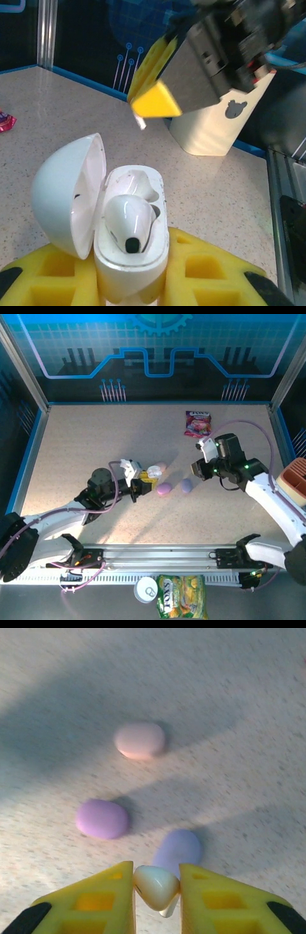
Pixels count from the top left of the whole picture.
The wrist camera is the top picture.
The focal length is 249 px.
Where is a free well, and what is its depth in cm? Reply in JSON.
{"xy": [130, 181], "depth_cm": 8.6}
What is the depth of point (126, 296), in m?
0.064
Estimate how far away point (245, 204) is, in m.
0.439
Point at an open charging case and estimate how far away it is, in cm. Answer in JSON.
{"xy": [135, 264], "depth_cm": 5.9}
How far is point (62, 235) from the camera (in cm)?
6.2
